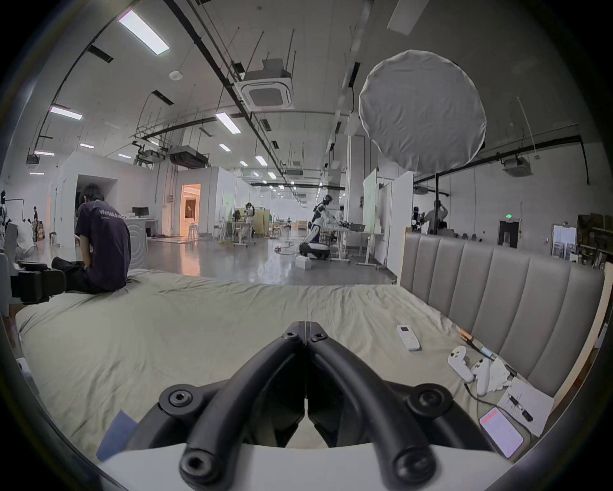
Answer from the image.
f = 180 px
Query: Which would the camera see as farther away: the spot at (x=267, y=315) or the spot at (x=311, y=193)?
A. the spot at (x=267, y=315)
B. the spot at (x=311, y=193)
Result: B. the spot at (x=311, y=193)
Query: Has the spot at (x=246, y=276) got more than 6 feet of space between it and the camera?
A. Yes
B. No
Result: A. Yes
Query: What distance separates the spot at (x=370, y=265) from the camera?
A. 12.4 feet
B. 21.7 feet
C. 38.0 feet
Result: A. 12.4 feet
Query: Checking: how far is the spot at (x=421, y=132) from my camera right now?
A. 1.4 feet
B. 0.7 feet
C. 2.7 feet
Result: C. 2.7 feet
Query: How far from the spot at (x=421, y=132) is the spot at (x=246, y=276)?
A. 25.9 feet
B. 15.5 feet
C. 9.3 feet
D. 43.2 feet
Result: C. 9.3 feet
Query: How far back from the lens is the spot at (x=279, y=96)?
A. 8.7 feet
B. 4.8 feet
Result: A. 8.7 feet
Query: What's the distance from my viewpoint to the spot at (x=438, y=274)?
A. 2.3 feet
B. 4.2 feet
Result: A. 2.3 feet
